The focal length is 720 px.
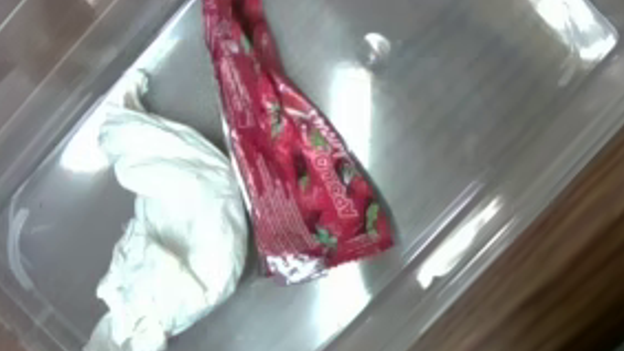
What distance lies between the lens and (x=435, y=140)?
33.4cm

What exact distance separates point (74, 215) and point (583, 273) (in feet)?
0.81

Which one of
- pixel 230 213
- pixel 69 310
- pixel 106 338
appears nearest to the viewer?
pixel 230 213

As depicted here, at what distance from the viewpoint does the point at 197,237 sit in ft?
1.01

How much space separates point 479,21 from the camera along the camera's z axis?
13.00 inches

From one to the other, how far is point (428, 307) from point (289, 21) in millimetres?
165

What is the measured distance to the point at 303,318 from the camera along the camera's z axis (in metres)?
0.34

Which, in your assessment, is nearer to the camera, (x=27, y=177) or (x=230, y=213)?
(x=230, y=213)

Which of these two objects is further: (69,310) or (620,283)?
(69,310)

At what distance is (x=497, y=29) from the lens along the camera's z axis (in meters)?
0.33

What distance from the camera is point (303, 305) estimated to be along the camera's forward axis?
34.4 cm

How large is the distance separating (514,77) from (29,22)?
20.2cm

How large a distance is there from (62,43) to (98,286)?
10.9cm

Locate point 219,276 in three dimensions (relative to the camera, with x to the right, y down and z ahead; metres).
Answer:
(-0.038, 0.043, 0.308)

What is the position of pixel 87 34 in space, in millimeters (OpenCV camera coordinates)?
(-102, -64, 353)

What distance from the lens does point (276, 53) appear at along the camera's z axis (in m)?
0.34

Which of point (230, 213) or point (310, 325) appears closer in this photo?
point (230, 213)

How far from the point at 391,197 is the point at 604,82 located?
10.9cm

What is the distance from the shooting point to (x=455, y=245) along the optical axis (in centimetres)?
33.3

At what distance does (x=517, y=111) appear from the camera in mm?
327

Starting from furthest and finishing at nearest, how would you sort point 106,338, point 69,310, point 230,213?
point 69,310
point 106,338
point 230,213

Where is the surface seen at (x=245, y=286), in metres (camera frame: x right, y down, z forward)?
(-0.031, 0.053, 0.348)

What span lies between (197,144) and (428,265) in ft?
0.39
